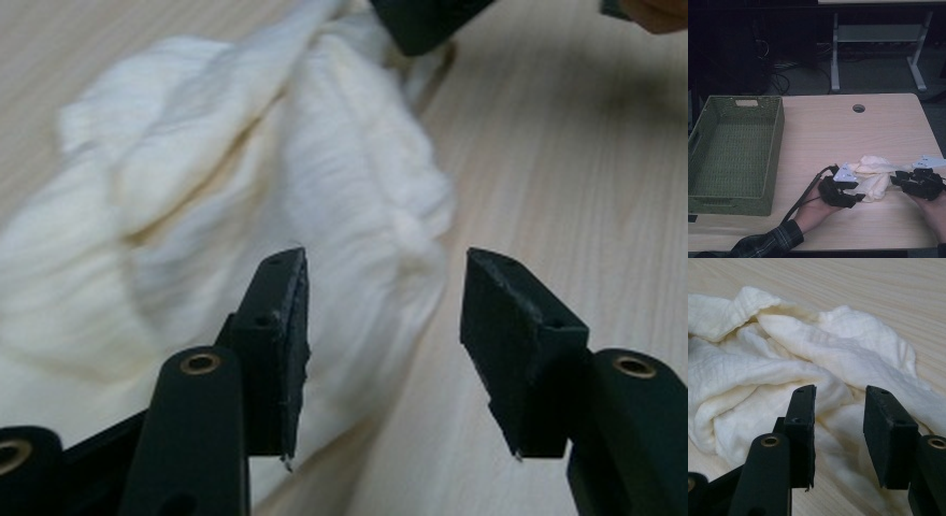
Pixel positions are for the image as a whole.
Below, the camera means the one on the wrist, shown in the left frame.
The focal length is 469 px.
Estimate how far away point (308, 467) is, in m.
0.129
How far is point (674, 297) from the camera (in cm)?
17.1
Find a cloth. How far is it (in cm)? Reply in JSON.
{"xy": [214, 203], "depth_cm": 17.4}
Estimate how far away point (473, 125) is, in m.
0.212
